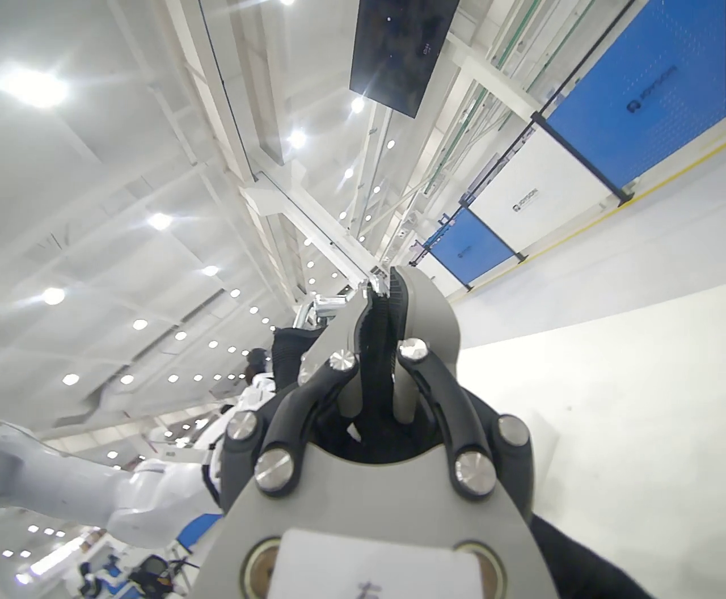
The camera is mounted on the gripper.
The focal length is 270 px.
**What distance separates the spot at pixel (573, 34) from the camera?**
Around 2.81 meters

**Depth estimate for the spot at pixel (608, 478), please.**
Around 0.24 meters

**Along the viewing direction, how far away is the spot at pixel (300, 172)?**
Around 4.34 meters

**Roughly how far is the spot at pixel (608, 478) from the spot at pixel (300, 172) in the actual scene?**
Around 4.76 meters

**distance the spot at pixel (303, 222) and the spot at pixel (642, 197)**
Around 3.82 meters

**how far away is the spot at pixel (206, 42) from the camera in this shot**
Around 2.25 meters

